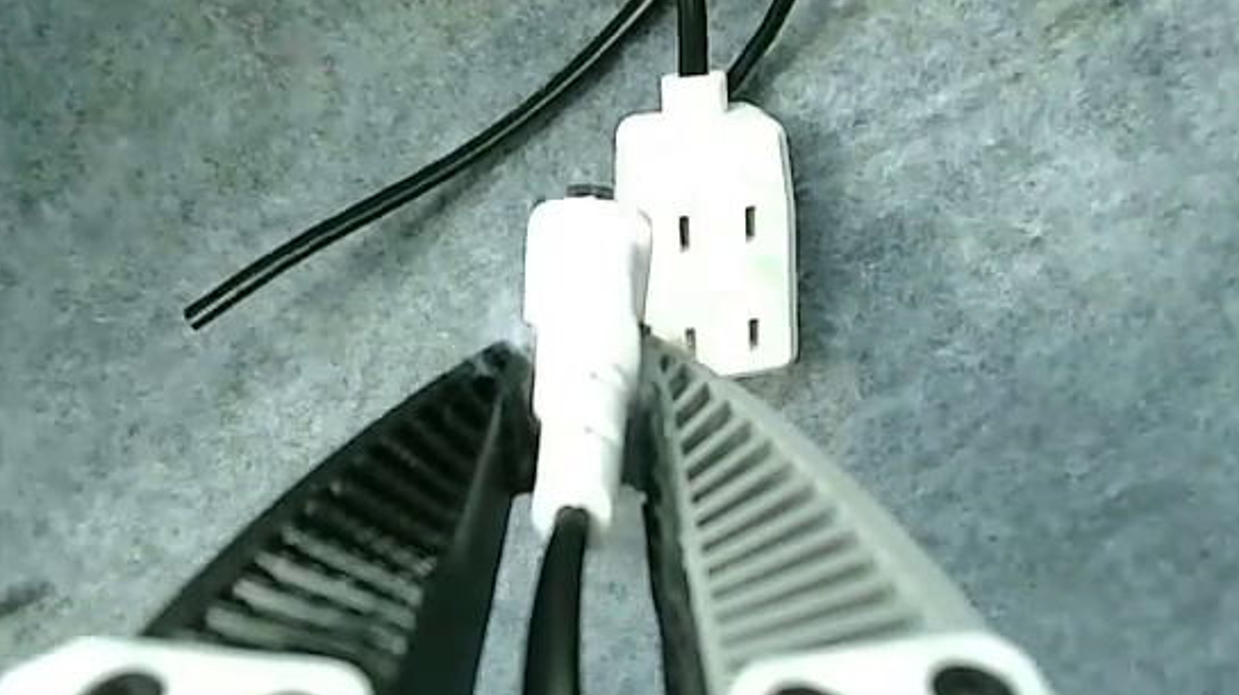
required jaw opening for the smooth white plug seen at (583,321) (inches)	0.5
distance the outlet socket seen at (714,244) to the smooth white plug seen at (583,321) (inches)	2.5
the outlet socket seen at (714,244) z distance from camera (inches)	7.3
